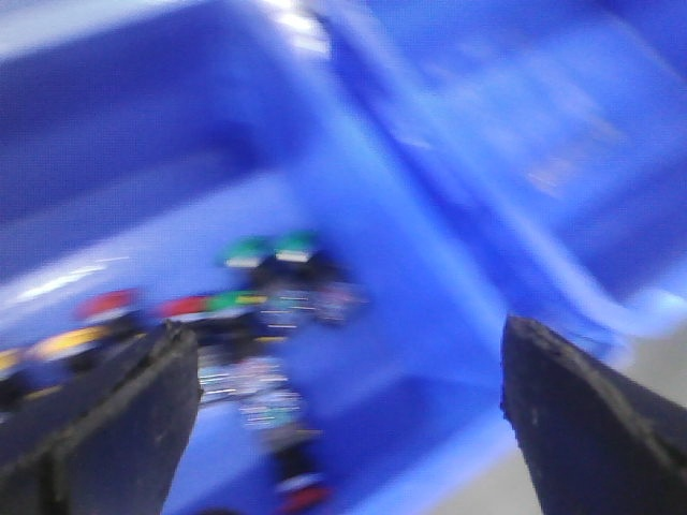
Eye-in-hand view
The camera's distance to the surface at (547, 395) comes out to 9.4 centimeters.
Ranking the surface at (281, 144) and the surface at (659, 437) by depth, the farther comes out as the surface at (281, 144).
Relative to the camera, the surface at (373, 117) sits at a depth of 37.8 centimeters.
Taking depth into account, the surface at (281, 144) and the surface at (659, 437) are 37.1 centimeters apart.
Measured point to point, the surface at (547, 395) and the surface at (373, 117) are 30.5 centimeters apart.
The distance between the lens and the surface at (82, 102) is 35.5 centimeters.
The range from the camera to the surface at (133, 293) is 40.7 centimeters.
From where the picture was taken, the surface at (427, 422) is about 39.7 centimeters away.
